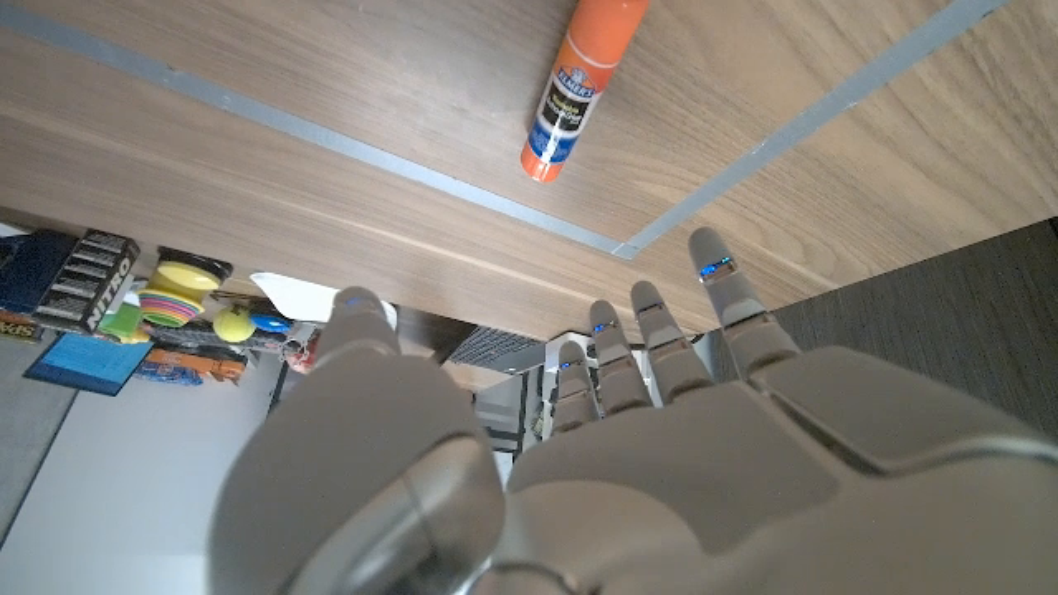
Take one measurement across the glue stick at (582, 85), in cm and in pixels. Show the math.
Physical size ≈ 2.6 cm
Endpoints: (552, 71), (601, 95)
Apparent size = √((601 - 552)² + (95 - 71)²) = 55 px
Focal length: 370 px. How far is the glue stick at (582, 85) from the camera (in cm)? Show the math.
Depth = focal length · physical size / apparent size = 370 · 2.6 / 55 = 17.5 cm
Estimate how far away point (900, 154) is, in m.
0.230
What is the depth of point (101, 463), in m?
1.382
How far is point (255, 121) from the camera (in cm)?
24.3
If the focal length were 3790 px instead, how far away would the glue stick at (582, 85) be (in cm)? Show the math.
Depth = focal length · physical size / apparent size = 3790 · 2.6 / 55 = 179.2 cm
